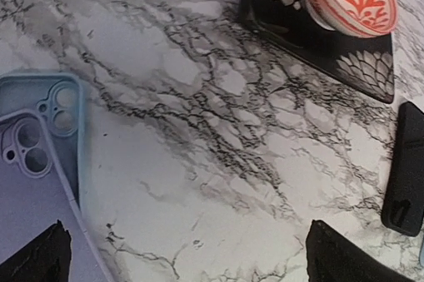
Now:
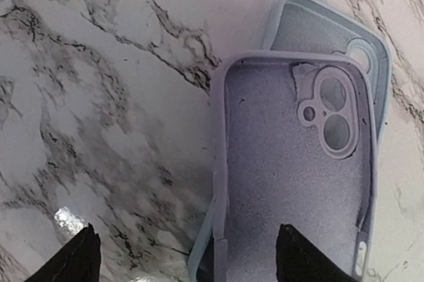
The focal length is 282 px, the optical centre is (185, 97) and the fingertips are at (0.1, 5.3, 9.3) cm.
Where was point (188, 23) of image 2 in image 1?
out of view
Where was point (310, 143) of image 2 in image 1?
[15, 173]
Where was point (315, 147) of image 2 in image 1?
[19, 174]
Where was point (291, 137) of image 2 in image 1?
[2, 173]
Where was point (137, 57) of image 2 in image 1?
out of view
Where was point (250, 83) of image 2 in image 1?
out of view
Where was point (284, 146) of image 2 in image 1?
[0, 179]
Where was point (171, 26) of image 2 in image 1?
out of view
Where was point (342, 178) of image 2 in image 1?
[47, 189]
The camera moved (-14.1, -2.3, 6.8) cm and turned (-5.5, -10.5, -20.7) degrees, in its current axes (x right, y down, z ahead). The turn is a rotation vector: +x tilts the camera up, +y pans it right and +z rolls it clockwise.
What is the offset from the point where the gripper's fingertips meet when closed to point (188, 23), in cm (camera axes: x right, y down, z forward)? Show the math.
In image 1: out of view, so can't triangulate
Estimated depth ≈ 12.8 cm
Right of the camera = (x − centre x) × depth ÷ focal length = (188 − 185) × 12.8 ÷ 282 = 0.1 cm
Down from the camera = (y − centre y) × depth ÷ focal length = (23 − 97) × 12.8 ÷ 282 = -3.4 cm
Offset = (right, down, depth) − fingertips = (0.1, -3.4, 12.8) − (0.1, 5.3, 9.3) = (0.0, -8.7, 3.5) cm
If I closed now, would that point be between the fingertips? no
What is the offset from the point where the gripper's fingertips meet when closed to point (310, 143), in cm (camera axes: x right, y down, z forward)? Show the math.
In image 1: (15, 173)
Lens distortion: too large to triangulate
Estimated depth ≈ 11.0 cm
Right of the camera ≈ 5.3 cm
Down from the camera ≈ 2.0 cm
Offset = (right, down, depth) − fingertips = (5.3, 2.0, 11.0) − (0.1, 5.3, 9.3) = (5.2, -3.3, 1.7) cm
If I closed now, would that point be between the fingertips? no
